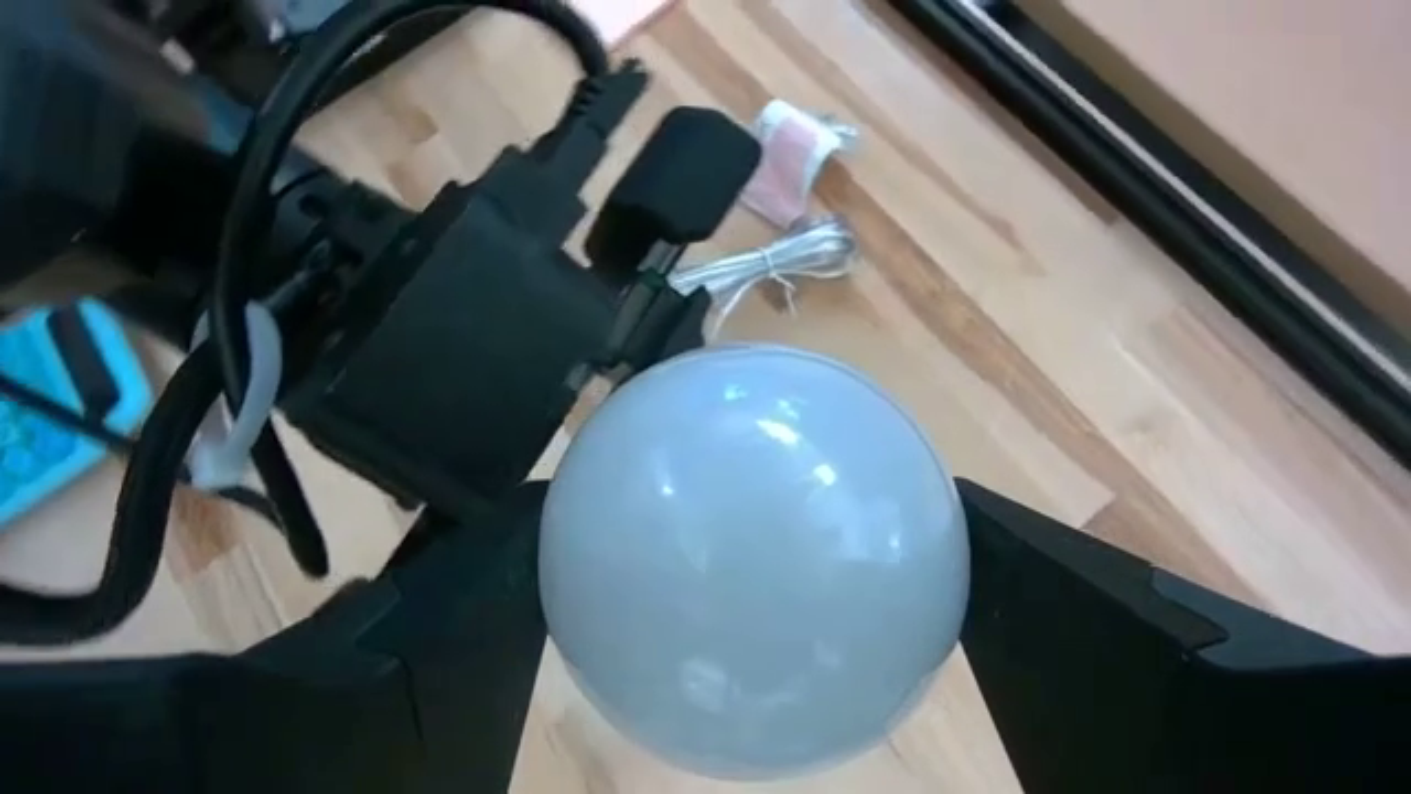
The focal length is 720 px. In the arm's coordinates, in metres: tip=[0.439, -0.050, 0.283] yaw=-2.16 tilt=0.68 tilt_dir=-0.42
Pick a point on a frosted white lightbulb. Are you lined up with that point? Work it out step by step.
Frosted white lightbulb: at (750, 554)
Spot straight below the gripper: (769, 518)
Gap right in the picture ≈ -0.001 m
Gap up in the picture ≈ -0.008 m
Picture right, in the arm's axes = (cos(yaw), sin(yaw)) = (cos(-2.16), sin(-2.16)) = (-0.556, -0.831)
Picture up, in the arm's axes = (-sin(yaw), cos(yaw)) = (0.831, -0.556)
Move = gap right × picture right + gap up × picture up = -0.001 × (-0.556, -0.831) + (-0.008) × (0.831, -0.556) = (-0.006, 0.005) m
New position = tip + move = (0.439, -0.050) + (-0.006, 0.005) = (0.433, -0.045) m
Distance to move = √((-0.006)² + 0.005²) = 0.008 m
Lined up (within 0.02 m)? 0.008 < 0.02, so yes
